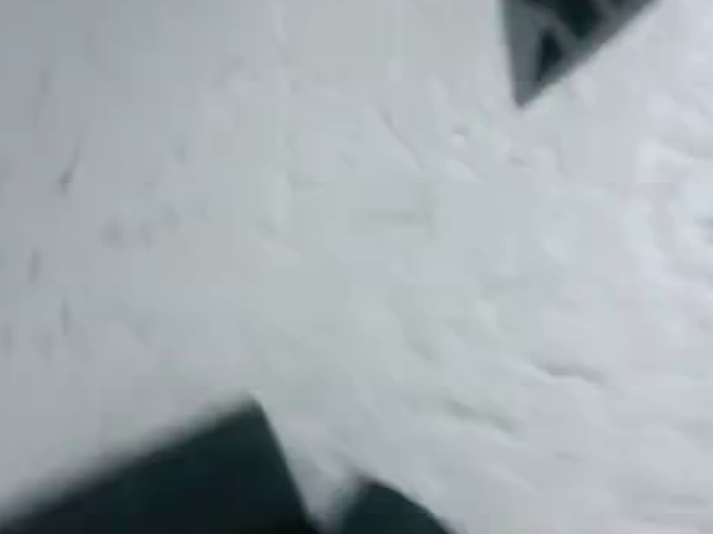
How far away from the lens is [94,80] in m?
0.182

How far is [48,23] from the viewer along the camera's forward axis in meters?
0.176

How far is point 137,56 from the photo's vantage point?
0.587 feet

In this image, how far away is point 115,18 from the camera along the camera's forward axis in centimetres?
17.5

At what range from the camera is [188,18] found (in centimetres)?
17.5

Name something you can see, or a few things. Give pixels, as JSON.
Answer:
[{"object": "blurred dark block", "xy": [228, 528]}]

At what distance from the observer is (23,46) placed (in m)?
0.179

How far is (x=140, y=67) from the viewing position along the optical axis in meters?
0.180
